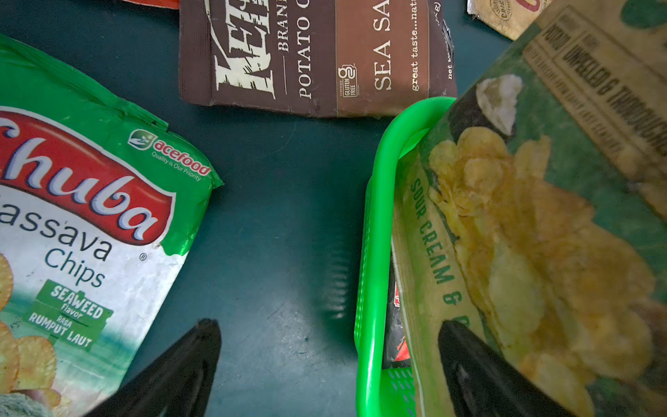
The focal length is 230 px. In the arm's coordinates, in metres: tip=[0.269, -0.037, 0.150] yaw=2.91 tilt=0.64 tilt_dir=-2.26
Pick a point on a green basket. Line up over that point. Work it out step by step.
Green basket: pixel (387, 384)
Where the gripper would land: (285, 271)
Error right in the image ≈ 0.089 m
Error up in the image ≈ -0.094 m
Image right, in the arm's axes = (cos(yaw), sin(yaw)) = (cos(2.91), sin(2.91)) = (-0.973, 0.230)
Image up, in the arm's axes = (-sin(yaw), cos(yaw)) = (-0.230, -0.973)
Move = error right × image right + error up × image up = 0.089 × (-0.973, 0.230) + (-0.094) × (-0.230, -0.973) = (-0.065, 0.112) m
Goal = tip + move = (0.269, -0.037) + (-0.065, 0.112) = (0.204, 0.075) m
Length of the move = √((-0.065)² + 0.112²) = 0.129 m
Already lined up (within 0.02 m)? 0.129 ≥ 0.02, so no
